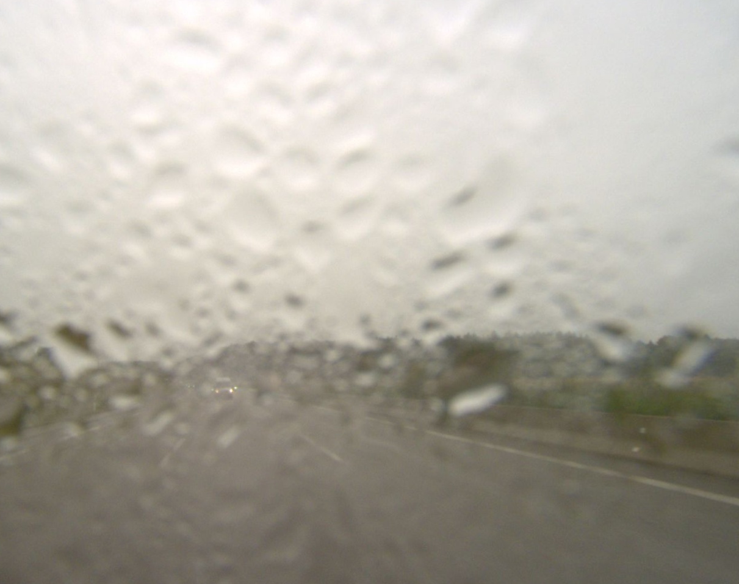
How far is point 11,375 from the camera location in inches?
1277

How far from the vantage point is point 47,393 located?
3298 centimetres

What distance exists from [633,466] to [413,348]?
8.86 m

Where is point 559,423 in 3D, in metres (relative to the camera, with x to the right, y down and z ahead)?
(3.95, 2.94, 13.26)

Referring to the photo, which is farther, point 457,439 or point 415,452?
point 457,439

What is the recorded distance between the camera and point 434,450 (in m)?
13.2

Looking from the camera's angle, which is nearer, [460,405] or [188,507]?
[188,507]

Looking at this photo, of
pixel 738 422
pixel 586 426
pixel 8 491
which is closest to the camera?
pixel 8 491

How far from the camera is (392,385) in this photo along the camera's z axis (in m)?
26.4

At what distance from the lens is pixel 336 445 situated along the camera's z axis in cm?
1437

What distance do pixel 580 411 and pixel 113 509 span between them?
10.3m

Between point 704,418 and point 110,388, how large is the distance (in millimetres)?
49898

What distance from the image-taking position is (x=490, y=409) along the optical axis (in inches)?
643

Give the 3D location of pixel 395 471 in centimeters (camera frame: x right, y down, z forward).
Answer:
(42, 325, 1017)

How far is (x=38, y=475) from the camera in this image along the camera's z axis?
9.24 m

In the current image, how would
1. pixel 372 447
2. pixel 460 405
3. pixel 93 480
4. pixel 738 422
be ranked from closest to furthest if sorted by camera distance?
pixel 93 480, pixel 738 422, pixel 372 447, pixel 460 405

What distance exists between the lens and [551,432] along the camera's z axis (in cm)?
1335

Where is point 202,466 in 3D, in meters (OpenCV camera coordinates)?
(-3.36, 3.49, 10.48)

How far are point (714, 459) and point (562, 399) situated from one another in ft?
16.4

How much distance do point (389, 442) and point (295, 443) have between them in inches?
99.2

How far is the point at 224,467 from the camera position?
10.4 metres

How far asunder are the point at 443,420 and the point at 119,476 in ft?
39.4

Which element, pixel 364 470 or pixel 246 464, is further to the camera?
pixel 246 464
